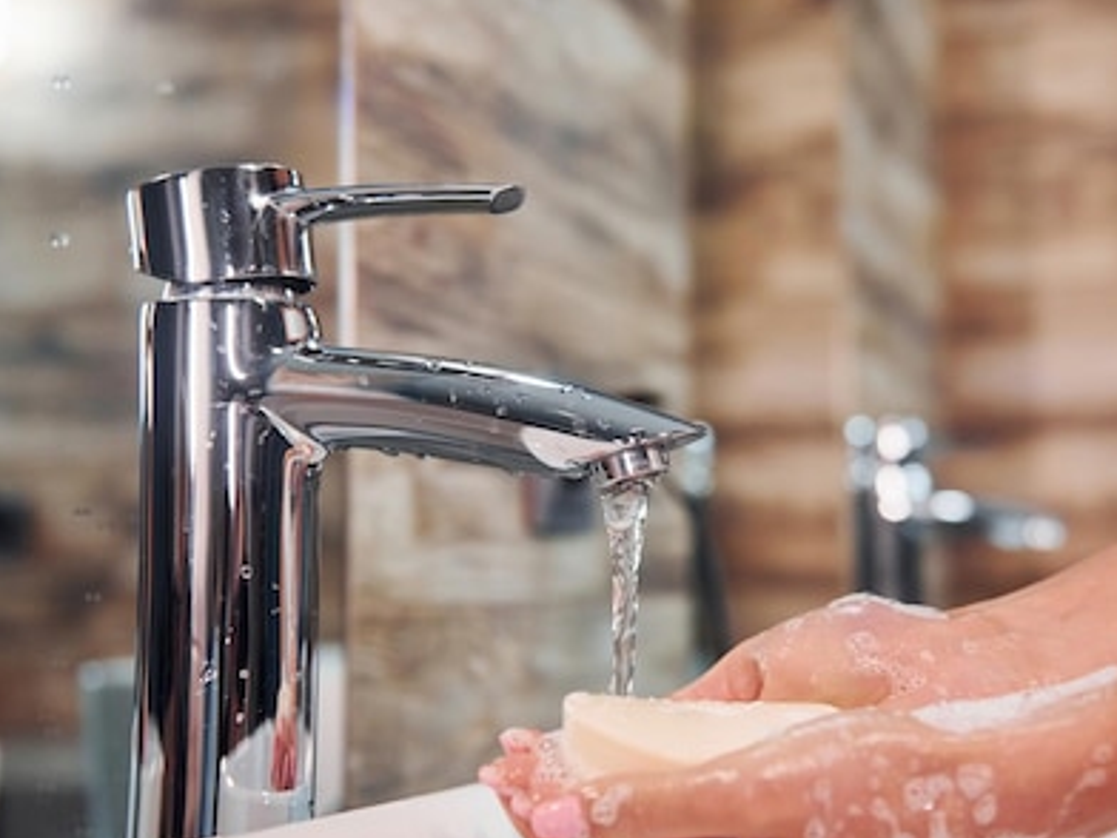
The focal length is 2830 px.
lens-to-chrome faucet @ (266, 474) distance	819 millimetres.
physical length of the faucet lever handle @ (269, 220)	112 millimetres.
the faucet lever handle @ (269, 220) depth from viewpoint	805 millimetres.
